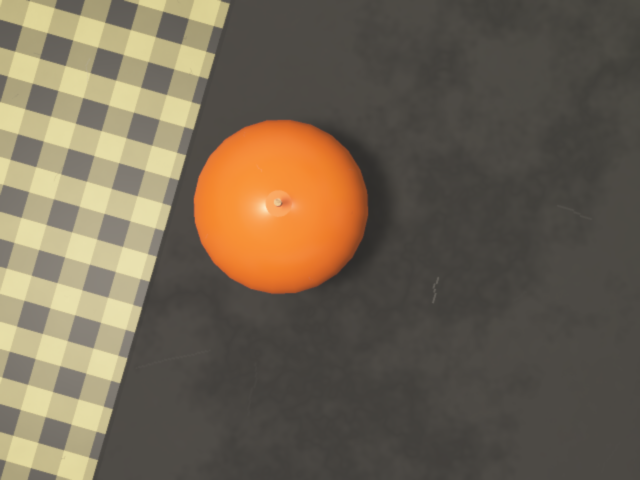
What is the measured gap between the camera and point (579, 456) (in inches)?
18.57

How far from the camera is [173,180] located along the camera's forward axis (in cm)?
111.2

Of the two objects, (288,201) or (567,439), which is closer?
(288,201)

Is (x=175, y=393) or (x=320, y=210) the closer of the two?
(x=320, y=210)

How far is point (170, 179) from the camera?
1112mm

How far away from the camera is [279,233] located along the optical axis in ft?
1.37

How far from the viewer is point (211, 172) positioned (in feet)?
1.41

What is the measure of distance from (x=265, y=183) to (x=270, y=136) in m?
0.02

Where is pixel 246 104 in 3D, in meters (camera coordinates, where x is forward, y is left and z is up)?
(0.474, 0.028, 0.052)

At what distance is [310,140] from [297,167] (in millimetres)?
13

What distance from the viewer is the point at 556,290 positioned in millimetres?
473

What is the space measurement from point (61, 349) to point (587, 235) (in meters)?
0.73

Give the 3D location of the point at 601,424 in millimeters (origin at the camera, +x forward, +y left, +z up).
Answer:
(472, -108, -71)

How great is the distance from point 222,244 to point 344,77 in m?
0.09

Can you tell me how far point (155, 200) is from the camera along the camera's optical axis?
1.11 m

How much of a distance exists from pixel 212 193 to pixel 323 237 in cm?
4.1

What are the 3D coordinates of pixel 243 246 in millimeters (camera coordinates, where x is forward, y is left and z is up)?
(420, 26, -2)

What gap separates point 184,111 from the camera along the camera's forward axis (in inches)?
43.83

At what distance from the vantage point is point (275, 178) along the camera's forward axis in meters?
0.42

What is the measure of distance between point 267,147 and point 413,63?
0.275 feet
